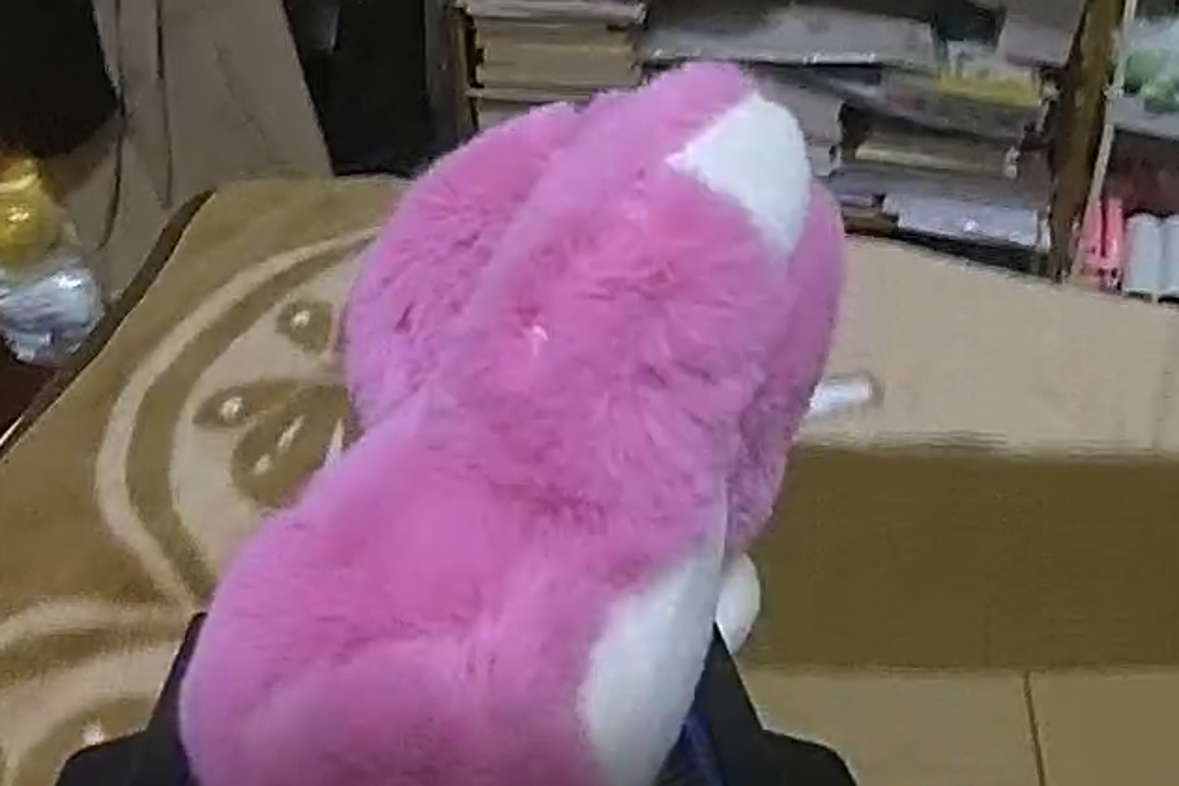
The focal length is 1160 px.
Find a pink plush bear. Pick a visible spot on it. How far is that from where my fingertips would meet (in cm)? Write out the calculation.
Where the fingertips would meet: pixel (451, 650), depth ≈ 13.1 cm
Pink plush bear: pixel (444, 678), depth ≈ 7.9 cm
Ahead = object depth − fingertip depth = 7.9 − 13.1 = -5.2 cm
Right of the fingertips ≈ 0.0 cm
Down from the fingertips ≈ -1.2 cm
Straight-line distance = √(ahead² + right² + down²) = √((-5.2)² + 0.0² + (-1.2)²) = 5.3 cm
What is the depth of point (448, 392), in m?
0.092
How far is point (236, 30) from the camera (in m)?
1.137
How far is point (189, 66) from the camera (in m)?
1.158
